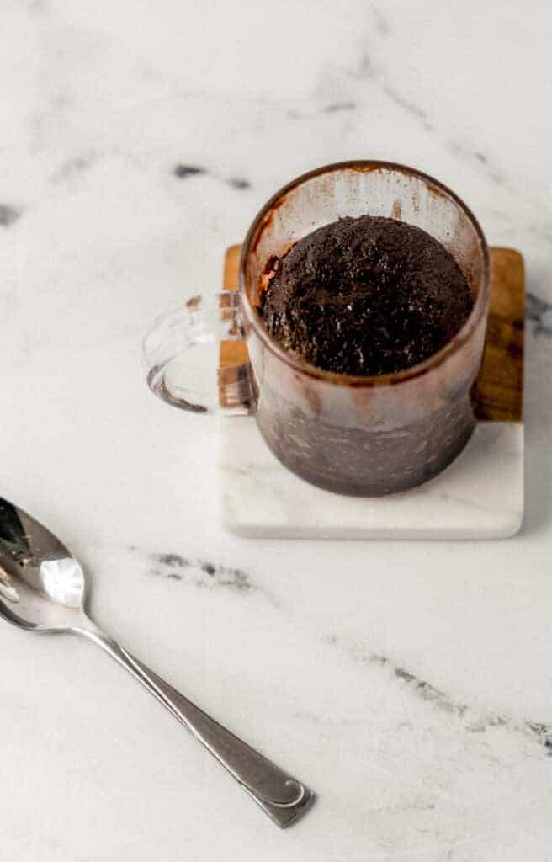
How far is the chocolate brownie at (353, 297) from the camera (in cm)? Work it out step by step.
Edges: (259, 298), (473, 298)
Real size ≈ 6.8 cm
Apparent size = 473 − 259 = 214 px
Focal length ≈ 2340 px
Depth = focal length × real size / apparent size = 2340 × 6.8 / 214 = 74.4 cm
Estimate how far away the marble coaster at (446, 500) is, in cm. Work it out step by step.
Edges: (218, 393), (523, 393)
Real size ≈ 10.3 cm
Apparent size = 523 − 218 = 305 px
Depth = focal length × real size / apparent size = 2340 × 10.3 / 305 = 79.0 cm
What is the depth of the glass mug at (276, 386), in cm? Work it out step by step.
Edges: (145, 343), (484, 343)
Real size ≈ 11.0 cm
Apparent size = 484 − 145 = 339 px
Depth = focal length × real size / apparent size = 2340 × 11.0 / 339 = 75.9 cm
